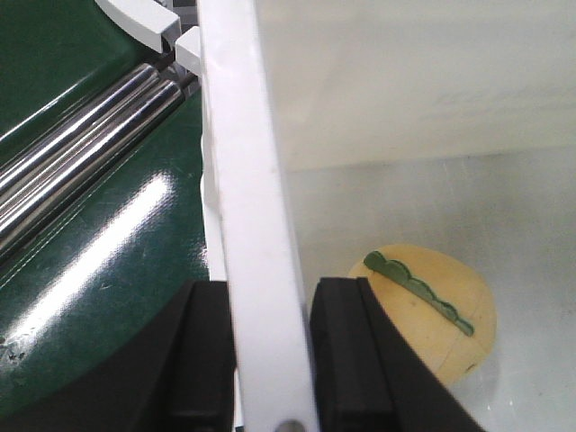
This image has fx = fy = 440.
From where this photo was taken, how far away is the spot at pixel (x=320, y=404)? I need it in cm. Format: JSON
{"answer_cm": 7.6}
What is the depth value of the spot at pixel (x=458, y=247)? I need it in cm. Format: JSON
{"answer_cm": 34.8}
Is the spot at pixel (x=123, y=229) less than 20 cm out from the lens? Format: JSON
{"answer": false}
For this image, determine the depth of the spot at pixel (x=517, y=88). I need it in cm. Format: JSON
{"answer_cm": 25.6}
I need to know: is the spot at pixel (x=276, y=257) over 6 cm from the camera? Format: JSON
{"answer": true}
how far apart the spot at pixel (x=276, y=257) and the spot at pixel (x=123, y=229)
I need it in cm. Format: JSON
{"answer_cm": 36.9}
